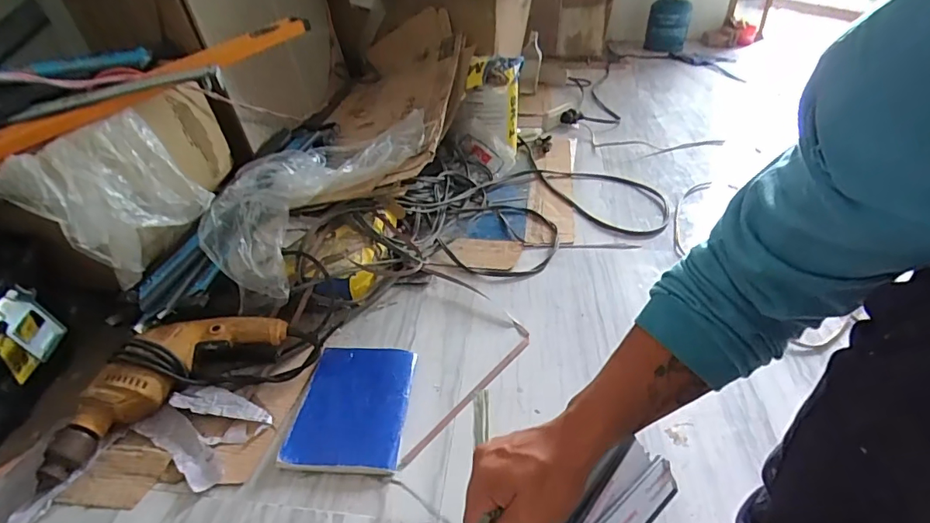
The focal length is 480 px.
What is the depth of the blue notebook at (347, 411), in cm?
65.7
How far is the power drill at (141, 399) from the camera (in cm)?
66.6
